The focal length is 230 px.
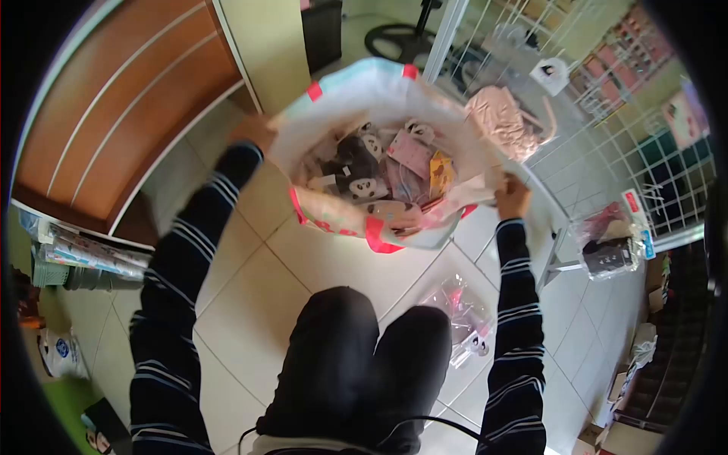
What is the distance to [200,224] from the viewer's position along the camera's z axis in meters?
0.24

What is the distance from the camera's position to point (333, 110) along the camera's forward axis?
423 mm

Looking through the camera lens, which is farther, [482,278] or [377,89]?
[482,278]

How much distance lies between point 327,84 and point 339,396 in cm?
54.4

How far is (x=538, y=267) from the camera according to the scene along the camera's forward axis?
2.523 feet

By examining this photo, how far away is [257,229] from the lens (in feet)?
2.03

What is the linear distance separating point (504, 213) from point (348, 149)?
0.38m

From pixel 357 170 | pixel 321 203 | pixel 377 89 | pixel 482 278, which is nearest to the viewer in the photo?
pixel 321 203

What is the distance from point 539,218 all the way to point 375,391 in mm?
879

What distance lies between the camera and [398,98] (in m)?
0.45

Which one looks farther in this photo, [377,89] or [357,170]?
[357,170]

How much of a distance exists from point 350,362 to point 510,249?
0.31m

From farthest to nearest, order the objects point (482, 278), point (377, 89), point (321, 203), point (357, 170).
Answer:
point (482, 278)
point (357, 170)
point (377, 89)
point (321, 203)

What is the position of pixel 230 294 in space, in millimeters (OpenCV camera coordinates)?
(-397, 174, 587)

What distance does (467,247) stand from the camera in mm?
688

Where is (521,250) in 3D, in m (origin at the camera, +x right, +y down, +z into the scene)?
(0.240, 0.023, 0.301)

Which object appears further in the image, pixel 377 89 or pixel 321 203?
pixel 377 89

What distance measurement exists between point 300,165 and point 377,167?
0.19m

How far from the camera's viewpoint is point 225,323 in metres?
0.56

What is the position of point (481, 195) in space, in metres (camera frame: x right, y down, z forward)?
(0.219, -0.077, 0.400)

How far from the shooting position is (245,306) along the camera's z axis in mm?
588

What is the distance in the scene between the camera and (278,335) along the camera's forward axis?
569 mm

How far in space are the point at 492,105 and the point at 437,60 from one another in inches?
7.14
